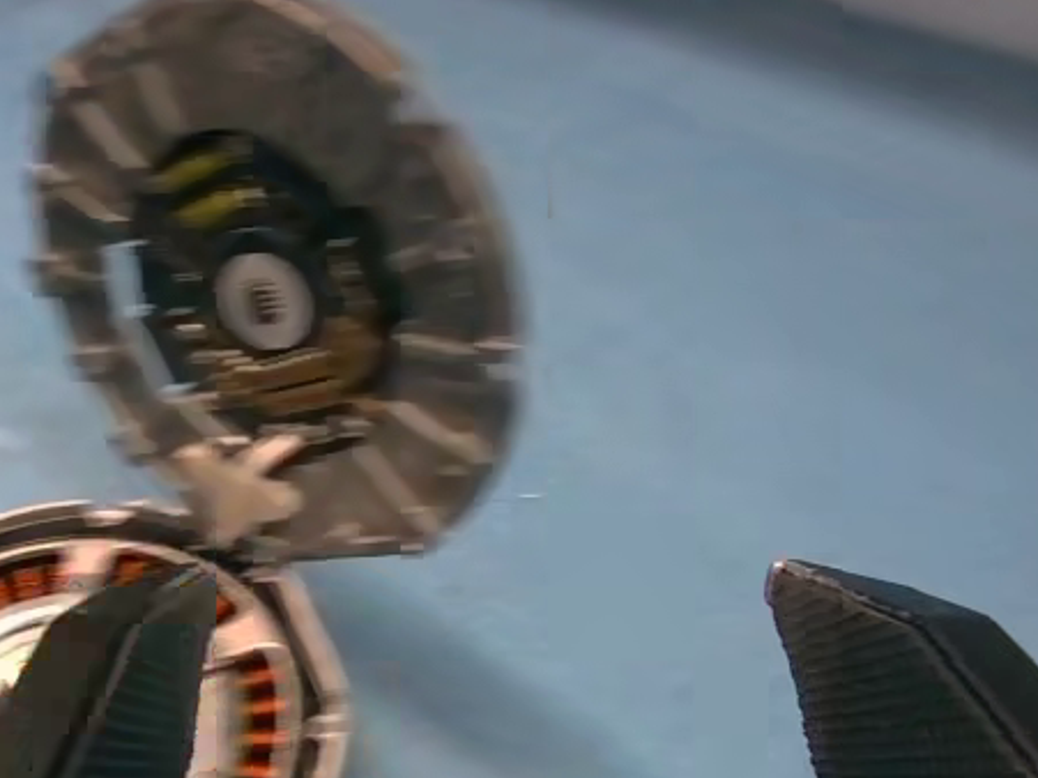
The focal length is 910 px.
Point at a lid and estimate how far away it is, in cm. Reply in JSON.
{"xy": [275, 270], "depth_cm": 14.2}
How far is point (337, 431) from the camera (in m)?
0.15
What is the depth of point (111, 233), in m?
0.15
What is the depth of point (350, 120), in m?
0.12
